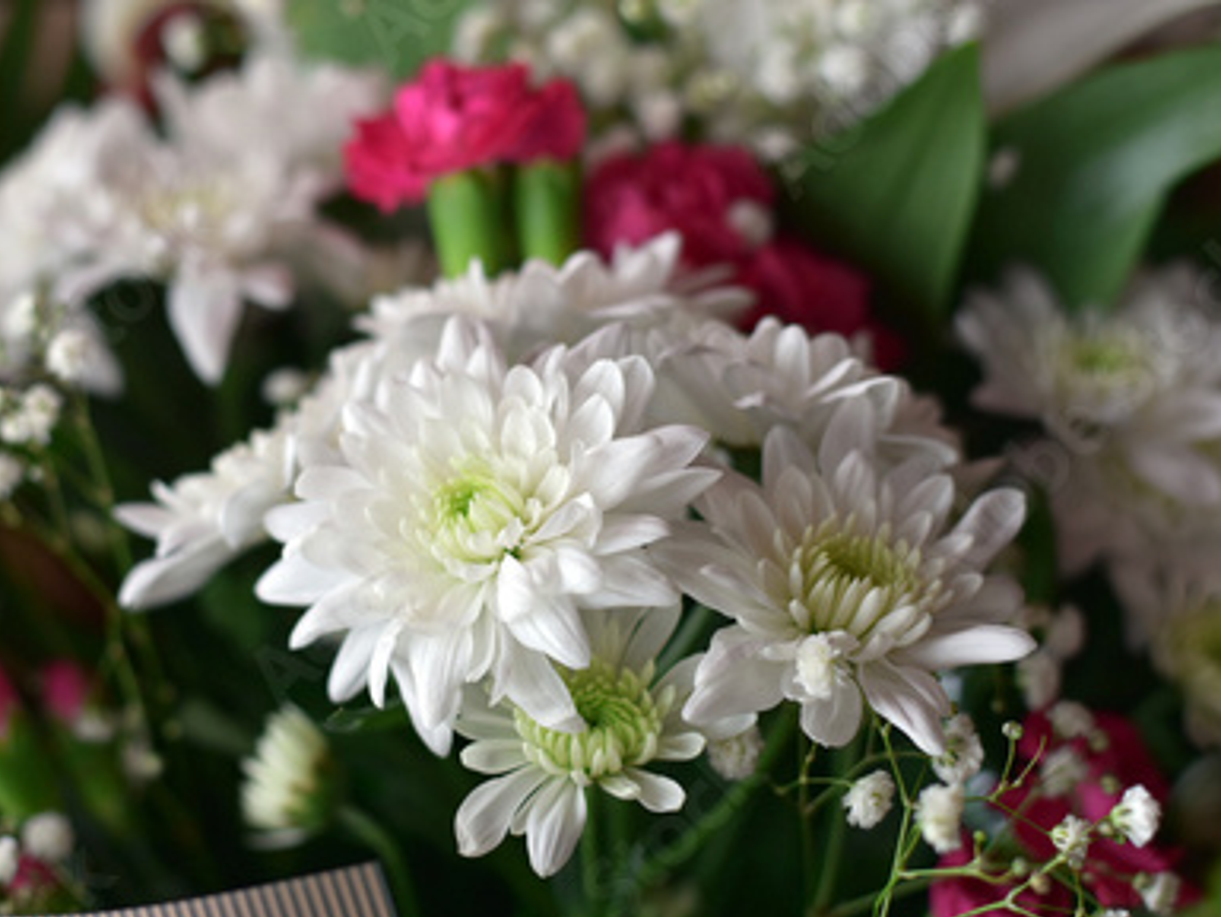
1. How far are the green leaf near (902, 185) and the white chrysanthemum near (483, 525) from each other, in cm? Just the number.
15.9
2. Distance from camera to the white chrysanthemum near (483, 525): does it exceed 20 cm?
Yes.
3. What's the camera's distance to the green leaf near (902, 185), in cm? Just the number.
42.7
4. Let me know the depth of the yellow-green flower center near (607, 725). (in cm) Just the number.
31.1
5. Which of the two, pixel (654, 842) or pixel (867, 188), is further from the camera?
pixel (867, 188)
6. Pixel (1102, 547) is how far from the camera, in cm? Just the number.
41.7
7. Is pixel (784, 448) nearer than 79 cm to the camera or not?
Yes.
